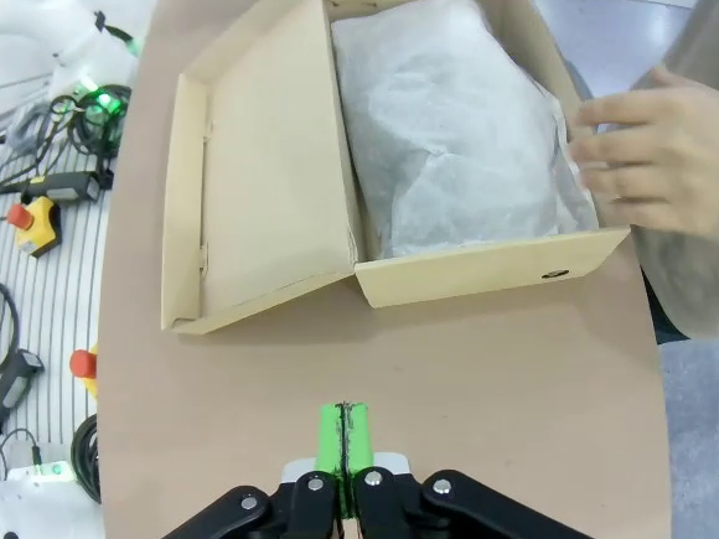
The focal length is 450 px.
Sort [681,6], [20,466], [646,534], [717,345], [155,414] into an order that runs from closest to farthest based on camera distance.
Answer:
[646,534]
[155,414]
[20,466]
[717,345]
[681,6]

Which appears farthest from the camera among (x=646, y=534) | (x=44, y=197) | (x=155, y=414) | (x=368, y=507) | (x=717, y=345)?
(x=717, y=345)

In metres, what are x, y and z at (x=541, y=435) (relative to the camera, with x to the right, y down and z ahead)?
(0.165, 0.148, 0.365)

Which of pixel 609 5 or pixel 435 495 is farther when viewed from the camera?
pixel 609 5

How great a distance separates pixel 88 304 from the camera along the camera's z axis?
0.63 metres

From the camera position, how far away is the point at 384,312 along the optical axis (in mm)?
423

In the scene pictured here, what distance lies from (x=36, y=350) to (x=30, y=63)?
73.1cm

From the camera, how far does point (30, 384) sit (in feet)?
1.98

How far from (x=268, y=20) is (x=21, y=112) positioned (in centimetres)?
82.6

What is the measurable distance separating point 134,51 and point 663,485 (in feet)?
3.65

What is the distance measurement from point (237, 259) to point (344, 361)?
0.461 ft

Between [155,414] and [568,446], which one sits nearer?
[568,446]

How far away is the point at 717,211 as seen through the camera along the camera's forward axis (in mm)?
200

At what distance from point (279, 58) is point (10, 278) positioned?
2.242 feet

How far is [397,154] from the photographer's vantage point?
15.12 inches

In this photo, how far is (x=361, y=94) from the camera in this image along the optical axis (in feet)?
1.36

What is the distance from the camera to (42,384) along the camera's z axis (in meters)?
0.60

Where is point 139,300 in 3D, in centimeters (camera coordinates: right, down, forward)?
(-24.9, 3.4, 46.7)

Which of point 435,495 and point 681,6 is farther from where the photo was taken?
point 681,6

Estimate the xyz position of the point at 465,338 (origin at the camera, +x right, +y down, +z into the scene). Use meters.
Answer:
(0.098, 0.063, 0.404)

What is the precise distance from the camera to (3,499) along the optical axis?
1.223 feet

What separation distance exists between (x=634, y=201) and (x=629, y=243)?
200 mm

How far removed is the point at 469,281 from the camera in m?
0.37
